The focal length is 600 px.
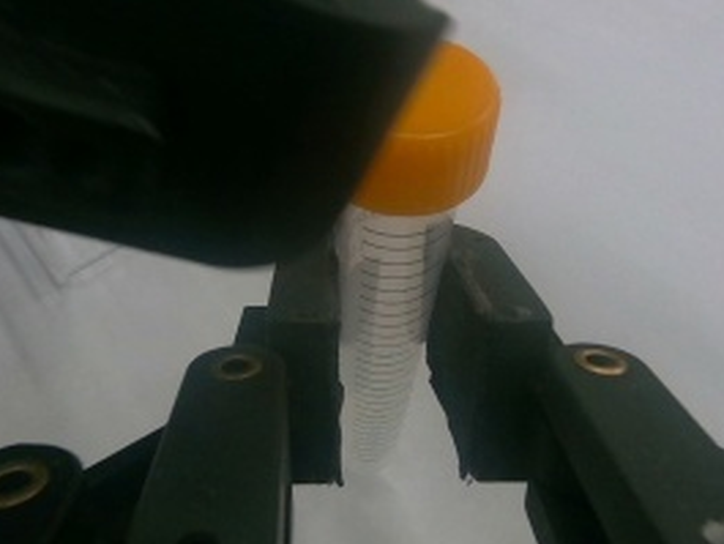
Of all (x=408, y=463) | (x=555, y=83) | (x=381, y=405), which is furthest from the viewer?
(x=555, y=83)

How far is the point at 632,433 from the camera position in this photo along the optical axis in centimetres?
6.1

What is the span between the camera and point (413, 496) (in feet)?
0.529

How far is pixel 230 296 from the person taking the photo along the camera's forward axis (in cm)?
20.0

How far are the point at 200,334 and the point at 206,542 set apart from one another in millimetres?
147

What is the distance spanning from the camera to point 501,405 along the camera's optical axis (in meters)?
0.080

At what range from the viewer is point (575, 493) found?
0.229ft

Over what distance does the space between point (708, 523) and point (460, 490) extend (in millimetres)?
118

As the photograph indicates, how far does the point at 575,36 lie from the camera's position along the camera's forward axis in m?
0.295

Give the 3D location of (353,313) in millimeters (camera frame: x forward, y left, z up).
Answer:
(89, 1, -6)

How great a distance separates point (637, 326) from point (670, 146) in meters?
0.094

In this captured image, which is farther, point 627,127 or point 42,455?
point 627,127

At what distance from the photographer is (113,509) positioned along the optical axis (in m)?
0.065

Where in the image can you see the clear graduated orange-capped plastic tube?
(397, 293)

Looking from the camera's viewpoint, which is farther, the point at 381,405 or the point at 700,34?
the point at 700,34

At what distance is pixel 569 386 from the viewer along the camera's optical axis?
0.069 m

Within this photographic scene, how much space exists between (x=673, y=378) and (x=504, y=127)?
123 millimetres

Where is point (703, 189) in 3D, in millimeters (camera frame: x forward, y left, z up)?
(233, -131, 31)
